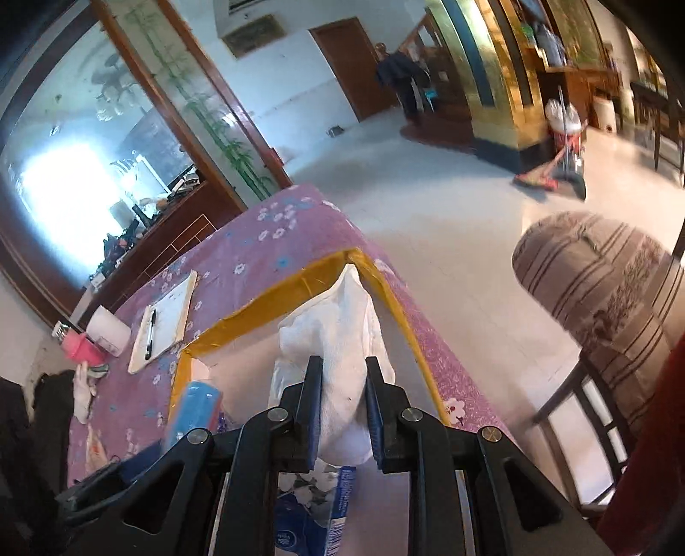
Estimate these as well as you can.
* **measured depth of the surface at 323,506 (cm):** 11.1
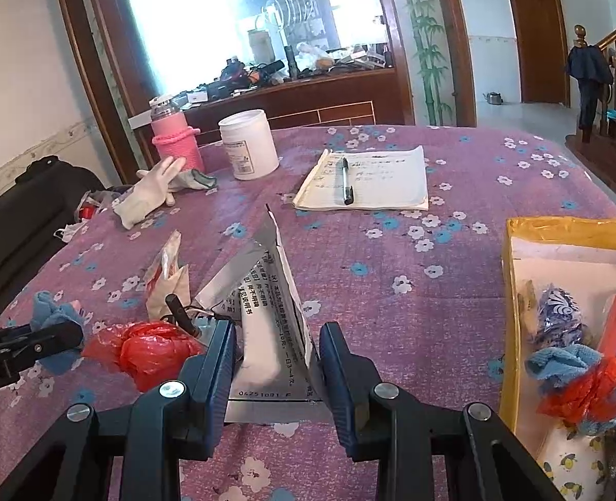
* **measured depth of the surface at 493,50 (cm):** 313.8
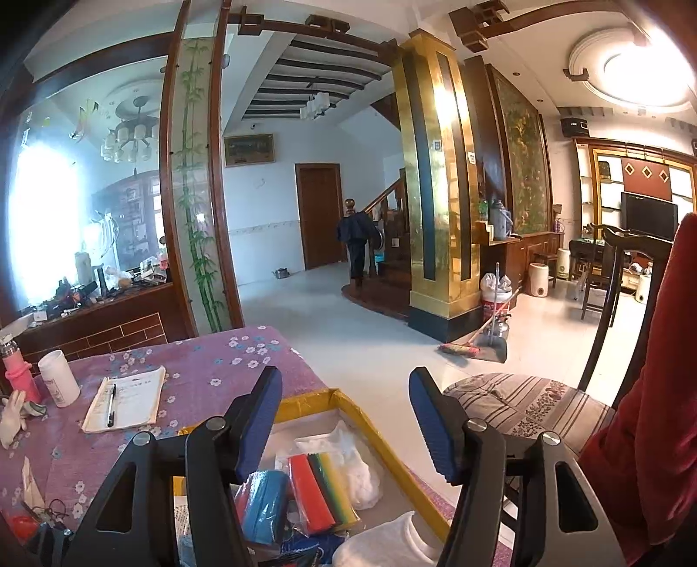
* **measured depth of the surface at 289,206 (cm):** 456.6
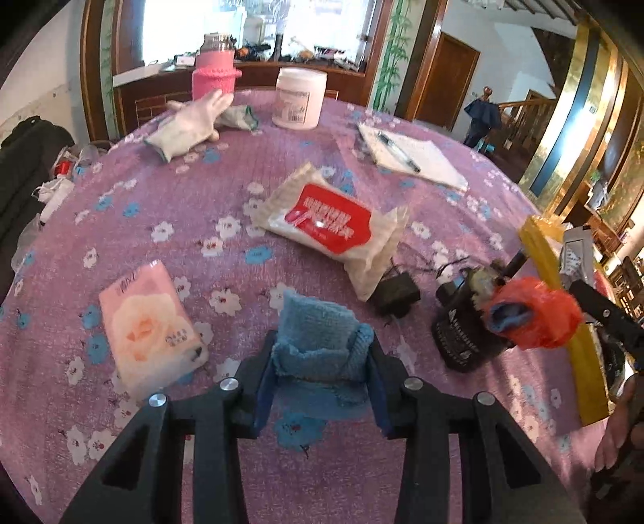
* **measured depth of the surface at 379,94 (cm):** 101.8
